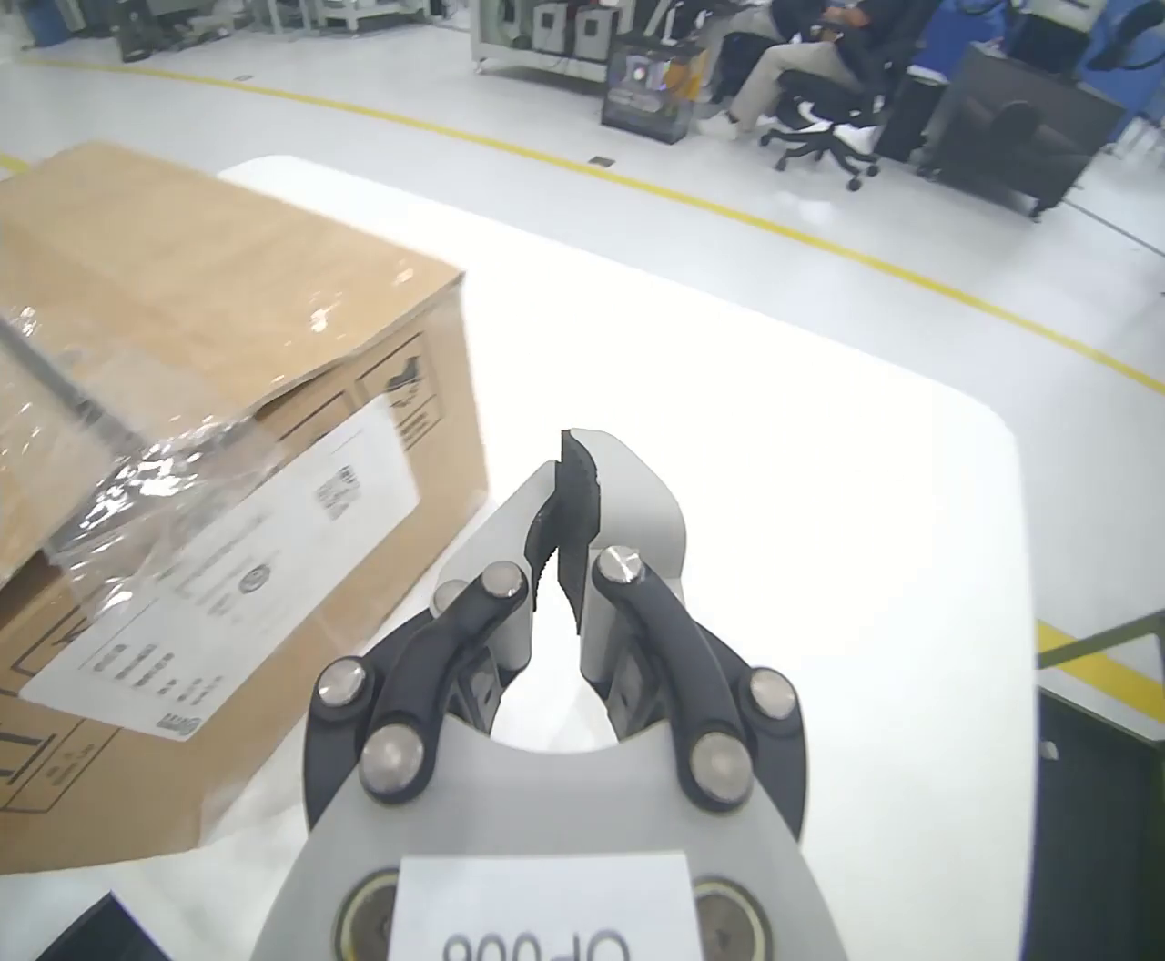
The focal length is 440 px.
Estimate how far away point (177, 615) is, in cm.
13.1
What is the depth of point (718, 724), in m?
0.061
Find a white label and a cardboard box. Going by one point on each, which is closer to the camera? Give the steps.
White label: pixel (608, 905), depth: about 4.4 cm
Cardboard box: pixel (187, 301), depth: about 15.2 cm
Depths: 4.4 < 15.2
Closer: white label
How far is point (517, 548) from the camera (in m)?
0.096
